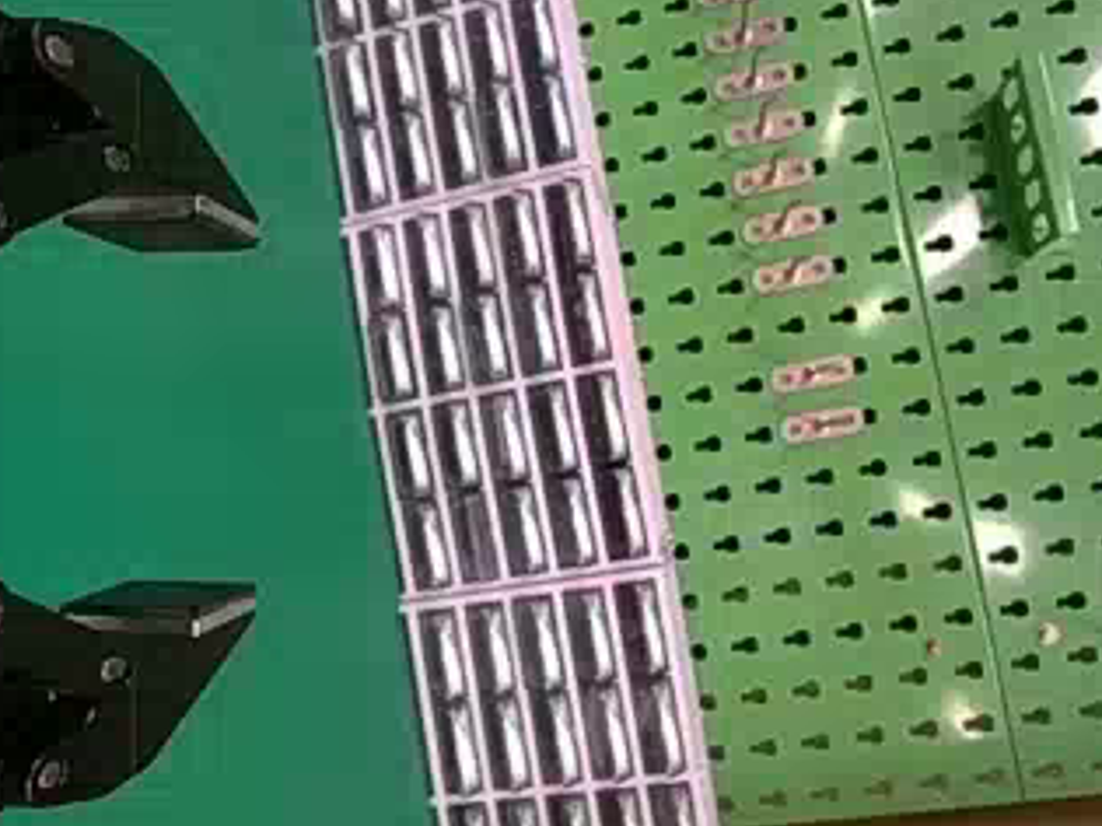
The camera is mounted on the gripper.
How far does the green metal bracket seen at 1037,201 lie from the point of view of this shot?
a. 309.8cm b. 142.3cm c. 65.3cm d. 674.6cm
c
